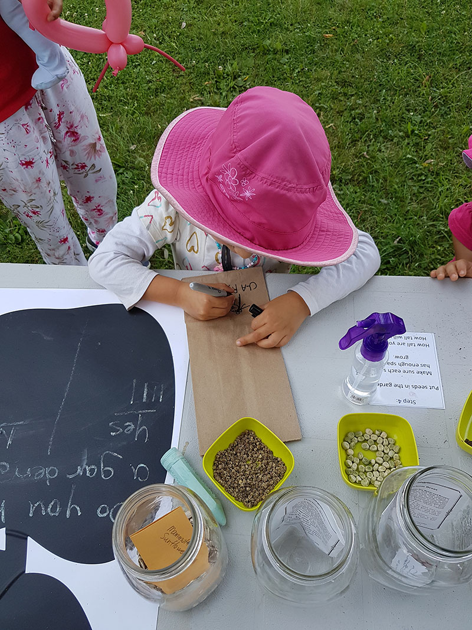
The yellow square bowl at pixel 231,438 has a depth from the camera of 945 millimetres.
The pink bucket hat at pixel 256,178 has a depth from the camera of 911 millimetres.
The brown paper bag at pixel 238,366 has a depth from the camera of 1023 millimetres.
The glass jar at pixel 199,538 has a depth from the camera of 768 millimetres.
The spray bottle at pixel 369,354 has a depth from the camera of 912 millimetres.
